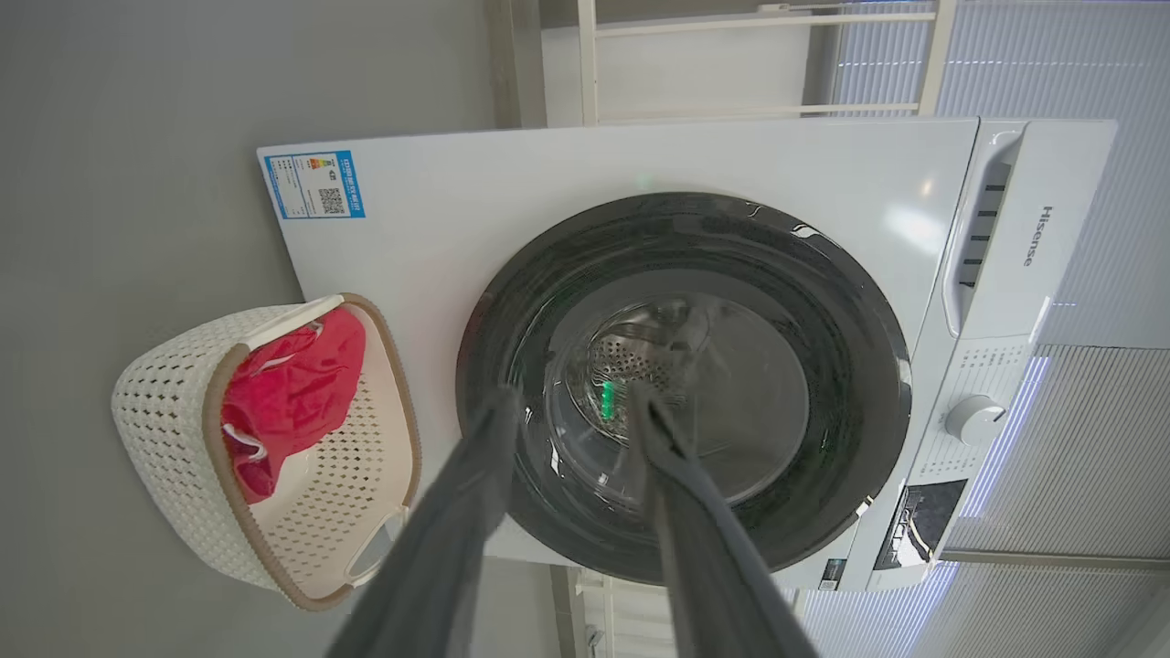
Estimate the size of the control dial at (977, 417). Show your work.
Real size ≈ 5.1 cm
Opposite edges: (962, 441), (990, 399)
Apparent size = √((990 - 962)² + (441 - 399)²) = 50 px
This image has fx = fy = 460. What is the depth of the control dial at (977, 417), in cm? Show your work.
Distance from the camera = focal length × real size / apparent size = 460 × 5.1 / 50 = 46.9 cm
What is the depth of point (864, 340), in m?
0.40
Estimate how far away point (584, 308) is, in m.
0.47
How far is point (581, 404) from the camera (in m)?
0.56
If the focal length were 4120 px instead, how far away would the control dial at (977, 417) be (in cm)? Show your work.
Distance from the camera = focal length × real size / apparent size = 4120 × 5.1 / 50 = 420.2 cm
